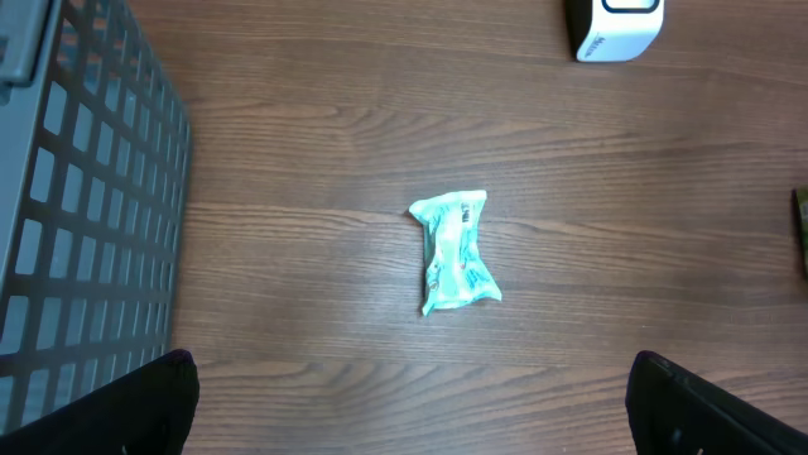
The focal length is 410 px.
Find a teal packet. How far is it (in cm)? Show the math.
Pixel: (461, 283)
Endpoints: (446, 193), (461, 304)
Size in the image = sqrt((461 - 446)^2 + (304 - 193)^2) = 112 px
True size ≈ 12.0 cm
Depth = focal length * true size / size in the image = 410 * 12.0 / 112 = 43.9 cm
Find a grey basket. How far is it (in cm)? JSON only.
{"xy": [94, 118], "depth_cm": 24.3}
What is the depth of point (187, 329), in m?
0.410
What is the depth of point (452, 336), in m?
0.436
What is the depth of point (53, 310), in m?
0.213
